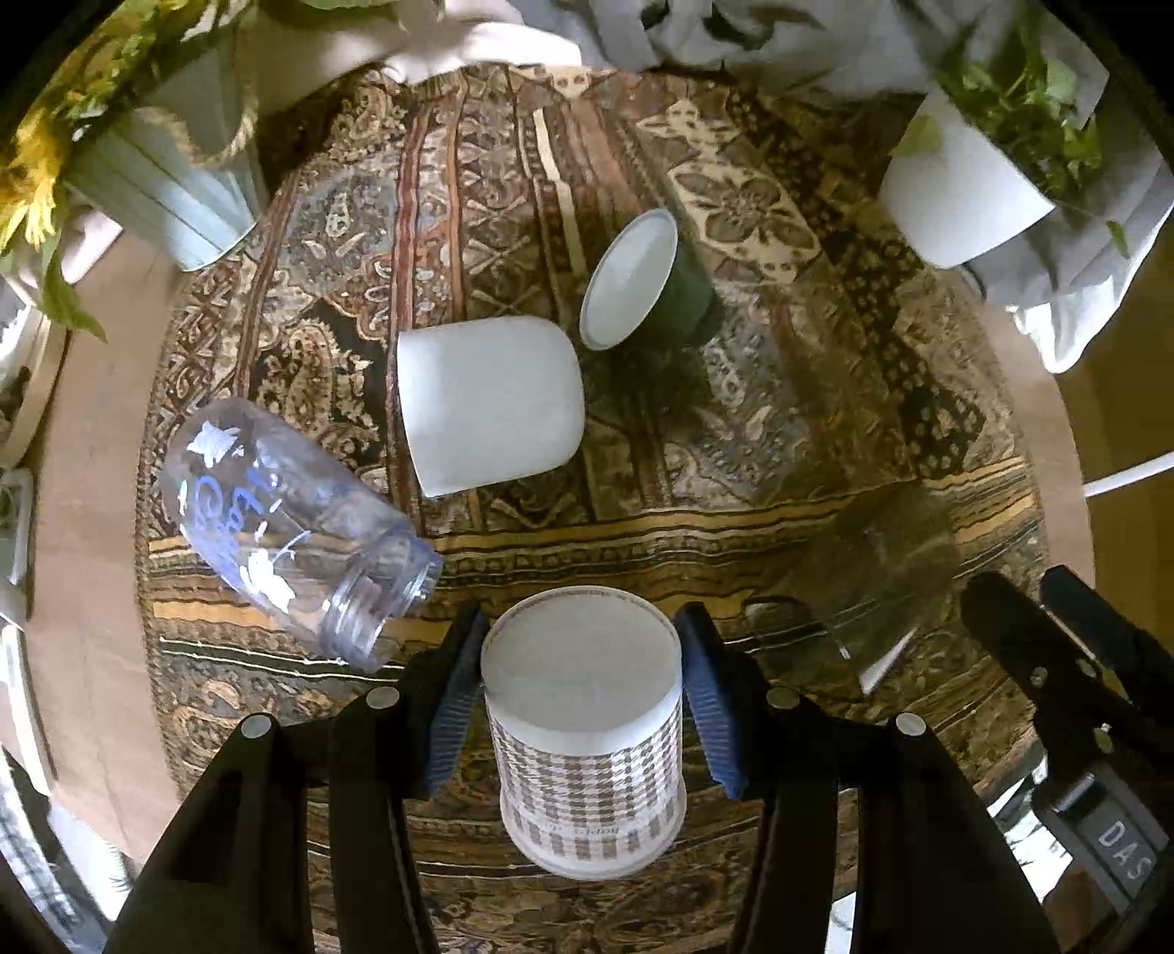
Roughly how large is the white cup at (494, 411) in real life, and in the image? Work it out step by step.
True size ≈ 6.2 cm
Edges: (475, 319), (508, 479)
Size in pixels = sqrt((508 - 475)^2 + (479 - 319)^2) = 163 px
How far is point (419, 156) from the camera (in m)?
0.25
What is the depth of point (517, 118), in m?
0.27
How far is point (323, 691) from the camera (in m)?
0.17
